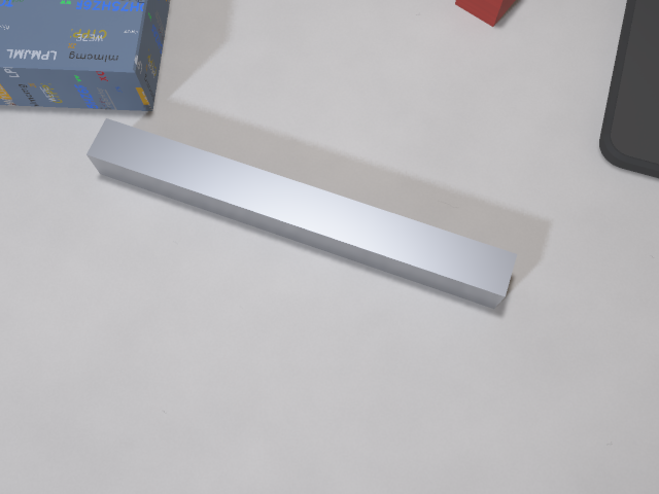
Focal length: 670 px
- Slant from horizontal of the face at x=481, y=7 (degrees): 90
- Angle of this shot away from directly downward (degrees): 20
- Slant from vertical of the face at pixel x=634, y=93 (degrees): 90
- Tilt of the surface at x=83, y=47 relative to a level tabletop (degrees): 0
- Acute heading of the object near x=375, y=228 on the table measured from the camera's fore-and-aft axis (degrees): 71
